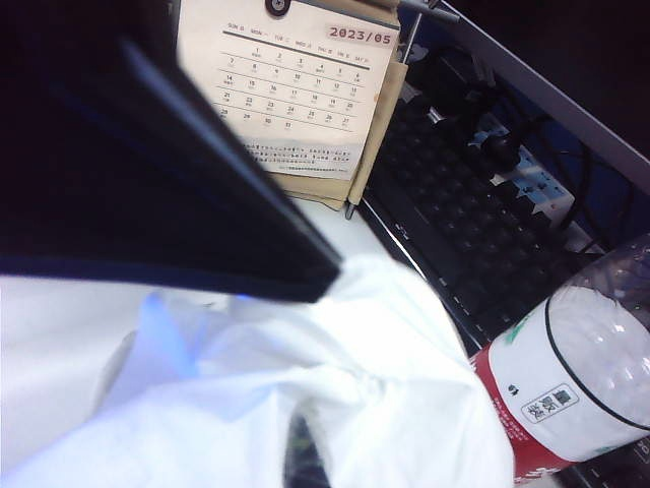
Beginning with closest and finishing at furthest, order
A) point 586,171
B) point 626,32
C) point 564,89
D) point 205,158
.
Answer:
point 205,158
point 626,32
point 564,89
point 586,171

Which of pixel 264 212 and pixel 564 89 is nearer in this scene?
pixel 264 212

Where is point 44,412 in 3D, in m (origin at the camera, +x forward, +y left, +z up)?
(0.213, 0.132, -0.078)

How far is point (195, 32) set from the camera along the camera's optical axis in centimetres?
27.8

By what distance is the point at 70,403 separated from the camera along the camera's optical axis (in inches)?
8.65

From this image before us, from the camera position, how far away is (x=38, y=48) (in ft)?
0.214

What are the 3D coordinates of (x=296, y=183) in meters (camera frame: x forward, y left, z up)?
(0.348, 0.026, 0.044)

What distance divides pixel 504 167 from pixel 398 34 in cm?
18.3

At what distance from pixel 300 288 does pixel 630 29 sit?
10.93 inches

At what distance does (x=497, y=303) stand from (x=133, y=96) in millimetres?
284

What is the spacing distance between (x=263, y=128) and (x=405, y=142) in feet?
0.458

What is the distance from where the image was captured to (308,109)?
315mm

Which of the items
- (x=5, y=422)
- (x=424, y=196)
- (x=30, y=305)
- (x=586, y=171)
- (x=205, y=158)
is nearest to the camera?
(x=205, y=158)

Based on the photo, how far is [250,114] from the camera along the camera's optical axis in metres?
0.308

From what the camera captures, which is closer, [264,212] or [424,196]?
[264,212]

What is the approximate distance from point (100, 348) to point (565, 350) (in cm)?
21.8

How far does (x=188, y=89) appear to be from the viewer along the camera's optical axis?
3.89 inches

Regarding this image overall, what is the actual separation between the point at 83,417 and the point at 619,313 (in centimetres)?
23.1

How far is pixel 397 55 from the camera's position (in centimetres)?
31.6

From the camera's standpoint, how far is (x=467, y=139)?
16.98 inches

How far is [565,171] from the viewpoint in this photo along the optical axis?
45.9 centimetres

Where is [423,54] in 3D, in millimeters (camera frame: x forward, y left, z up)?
(476, -94, 193)

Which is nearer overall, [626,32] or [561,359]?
[561,359]
